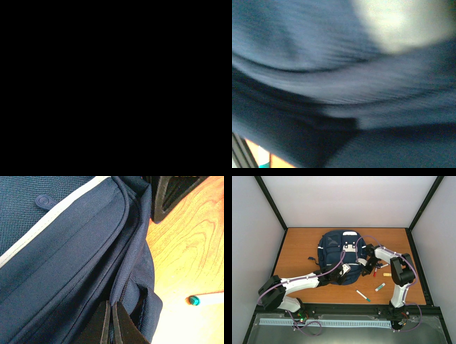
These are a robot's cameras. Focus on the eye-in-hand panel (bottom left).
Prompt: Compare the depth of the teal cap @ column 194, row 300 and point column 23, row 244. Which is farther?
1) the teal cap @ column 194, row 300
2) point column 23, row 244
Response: 1)

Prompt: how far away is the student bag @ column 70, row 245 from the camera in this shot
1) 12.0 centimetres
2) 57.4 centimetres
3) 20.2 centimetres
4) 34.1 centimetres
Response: 1)

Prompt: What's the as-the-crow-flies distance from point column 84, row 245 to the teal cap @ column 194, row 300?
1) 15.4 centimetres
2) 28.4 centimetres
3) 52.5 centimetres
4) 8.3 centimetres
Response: 1)

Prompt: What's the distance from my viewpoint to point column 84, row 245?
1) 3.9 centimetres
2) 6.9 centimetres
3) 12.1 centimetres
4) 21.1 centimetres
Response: 3)

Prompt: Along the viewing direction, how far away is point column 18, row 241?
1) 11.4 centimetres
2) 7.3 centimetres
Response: 1)

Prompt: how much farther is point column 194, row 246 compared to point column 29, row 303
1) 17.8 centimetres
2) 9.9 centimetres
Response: 2)

